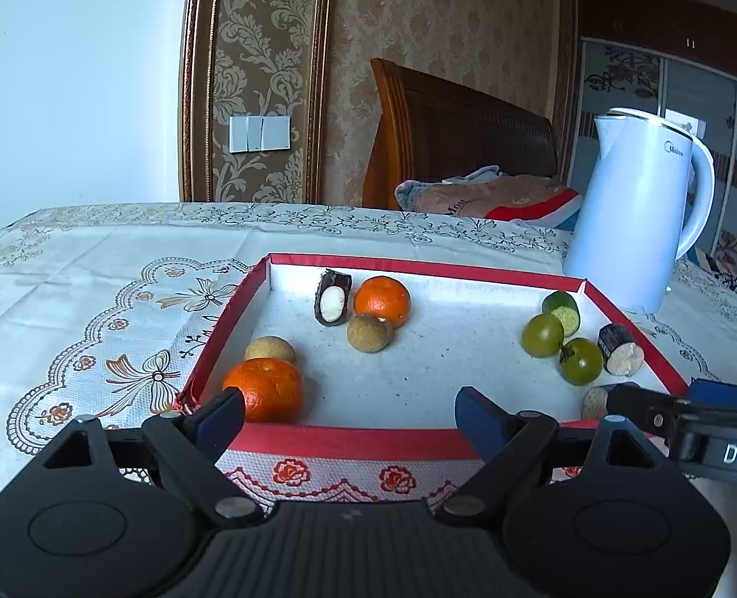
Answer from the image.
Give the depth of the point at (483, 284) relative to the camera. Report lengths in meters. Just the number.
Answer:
0.35
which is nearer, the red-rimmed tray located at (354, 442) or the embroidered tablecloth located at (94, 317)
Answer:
red-rimmed tray
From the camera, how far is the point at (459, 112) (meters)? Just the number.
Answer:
1.40
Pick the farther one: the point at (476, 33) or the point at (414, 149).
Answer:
point at (476, 33)
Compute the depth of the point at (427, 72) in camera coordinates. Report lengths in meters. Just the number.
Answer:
1.31
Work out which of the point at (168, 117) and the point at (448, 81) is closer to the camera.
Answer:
point at (168, 117)
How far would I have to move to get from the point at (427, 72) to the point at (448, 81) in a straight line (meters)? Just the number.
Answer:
0.11
